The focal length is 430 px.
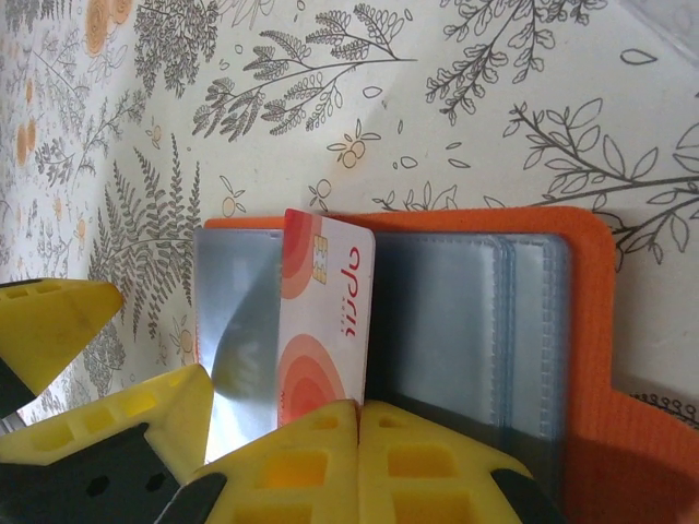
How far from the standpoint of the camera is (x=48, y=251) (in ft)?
1.127

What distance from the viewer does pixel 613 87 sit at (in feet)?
0.253

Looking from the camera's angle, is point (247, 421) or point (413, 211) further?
point (247, 421)

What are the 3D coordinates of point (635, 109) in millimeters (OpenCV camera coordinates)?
(50, -27, 75)

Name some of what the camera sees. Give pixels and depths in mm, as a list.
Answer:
- orange card holder (568, 328): 69 mm
- red-and-white credit card (329, 317): 96 mm

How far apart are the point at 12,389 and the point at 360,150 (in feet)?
0.680

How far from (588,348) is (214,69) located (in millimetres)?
164

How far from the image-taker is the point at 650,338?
74 millimetres

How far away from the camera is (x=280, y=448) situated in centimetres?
7.1

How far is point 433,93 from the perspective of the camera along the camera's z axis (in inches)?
4.03

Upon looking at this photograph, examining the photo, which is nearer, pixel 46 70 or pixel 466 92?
pixel 466 92

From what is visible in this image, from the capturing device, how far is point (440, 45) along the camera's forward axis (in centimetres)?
10.1

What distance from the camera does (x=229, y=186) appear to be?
16.2 centimetres

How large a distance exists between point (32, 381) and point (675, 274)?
260mm

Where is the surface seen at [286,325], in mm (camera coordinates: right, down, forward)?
(-18, 17, 115)

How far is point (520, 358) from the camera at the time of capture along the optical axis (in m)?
0.072

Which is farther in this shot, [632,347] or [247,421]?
[247,421]

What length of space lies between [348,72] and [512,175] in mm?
58
